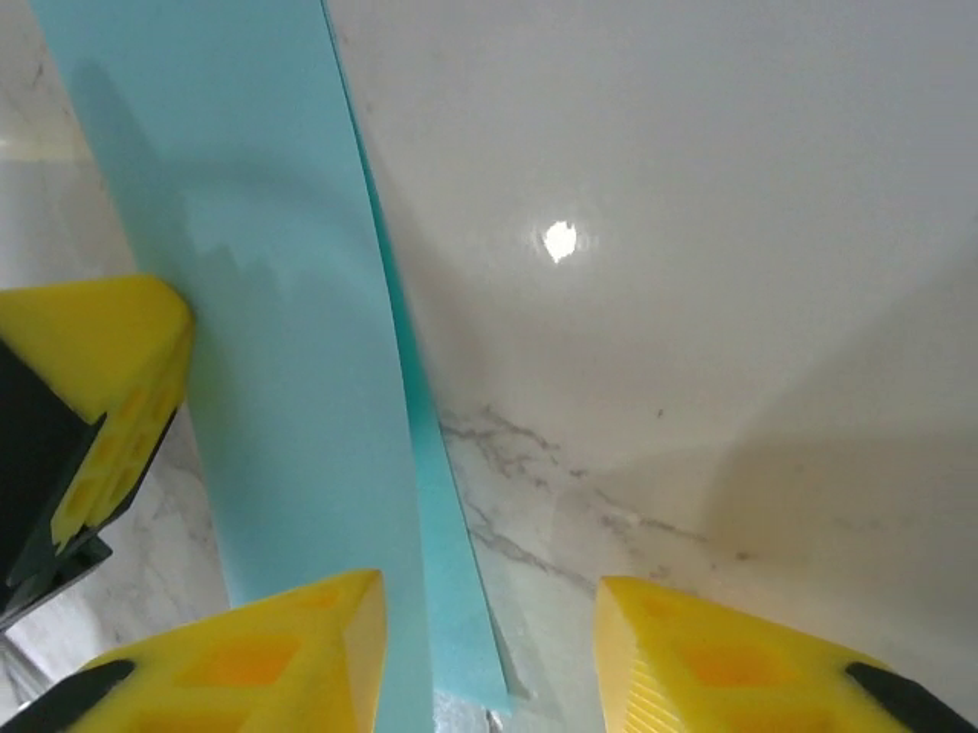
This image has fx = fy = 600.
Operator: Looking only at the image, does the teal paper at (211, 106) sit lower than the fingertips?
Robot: No.
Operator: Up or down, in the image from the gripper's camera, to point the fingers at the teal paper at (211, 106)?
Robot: Up.
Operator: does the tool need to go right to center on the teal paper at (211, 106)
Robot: No.
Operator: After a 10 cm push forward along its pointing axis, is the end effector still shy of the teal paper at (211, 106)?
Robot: No.
